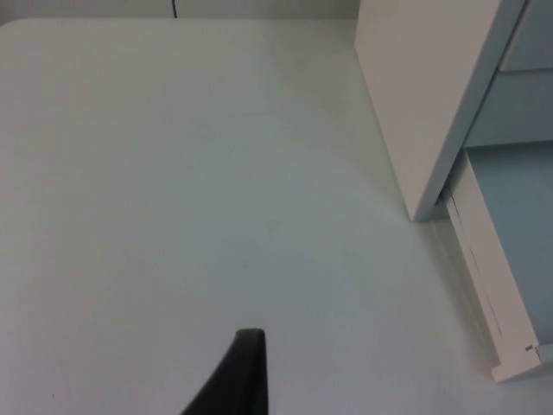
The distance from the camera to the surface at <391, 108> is 51.3 cm.
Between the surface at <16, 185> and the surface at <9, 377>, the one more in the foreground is the surface at <9, 377>.
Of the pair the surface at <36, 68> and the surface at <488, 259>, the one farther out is the surface at <36, 68>.
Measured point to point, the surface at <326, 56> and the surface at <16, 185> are 35.9 cm apart.
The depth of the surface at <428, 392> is 39.8 cm.
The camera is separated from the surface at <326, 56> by 61.9 cm.
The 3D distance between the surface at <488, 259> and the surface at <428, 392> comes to 11.1 cm.
